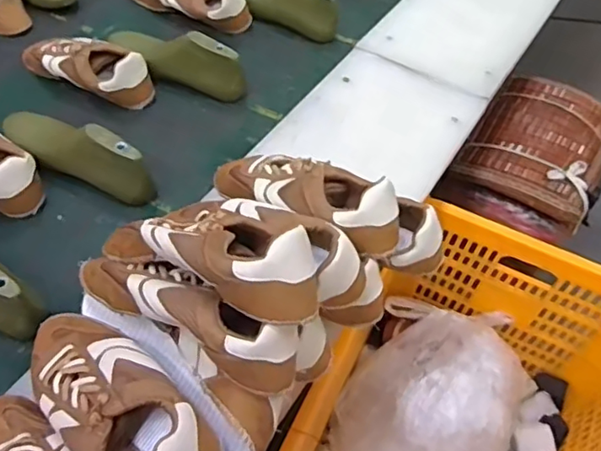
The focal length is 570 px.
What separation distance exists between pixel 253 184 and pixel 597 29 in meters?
1.82

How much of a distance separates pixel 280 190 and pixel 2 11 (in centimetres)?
72.2

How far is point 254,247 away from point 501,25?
771 millimetres

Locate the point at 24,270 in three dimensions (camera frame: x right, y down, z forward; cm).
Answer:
(-37.0, 6.0, 74.7)

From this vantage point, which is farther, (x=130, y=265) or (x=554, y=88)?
(x=554, y=88)

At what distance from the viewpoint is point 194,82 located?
939mm

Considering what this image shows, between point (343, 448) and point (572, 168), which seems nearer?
point (343, 448)

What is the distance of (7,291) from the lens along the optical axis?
612 millimetres

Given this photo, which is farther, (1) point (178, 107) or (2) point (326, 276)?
(1) point (178, 107)

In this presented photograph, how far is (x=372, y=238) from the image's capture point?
0.61 meters

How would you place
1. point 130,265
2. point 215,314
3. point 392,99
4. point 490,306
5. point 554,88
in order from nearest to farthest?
point 215,314, point 130,265, point 392,99, point 490,306, point 554,88

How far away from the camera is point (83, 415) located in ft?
1.61

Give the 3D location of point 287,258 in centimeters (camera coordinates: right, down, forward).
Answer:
(-1.1, 2.7, 46.8)

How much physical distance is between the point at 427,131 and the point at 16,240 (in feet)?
2.01

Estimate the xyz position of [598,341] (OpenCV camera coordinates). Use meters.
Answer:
(0.536, 0.211, 1.053)

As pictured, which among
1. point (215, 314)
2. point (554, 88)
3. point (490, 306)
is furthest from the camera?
point (554, 88)

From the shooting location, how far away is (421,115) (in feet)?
2.98

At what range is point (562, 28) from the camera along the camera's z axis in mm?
2068

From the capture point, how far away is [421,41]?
40.55 inches

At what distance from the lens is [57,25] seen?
1.05 meters

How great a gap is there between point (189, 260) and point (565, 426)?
2.781ft

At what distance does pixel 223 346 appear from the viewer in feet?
1.57

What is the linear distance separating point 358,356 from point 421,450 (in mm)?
232
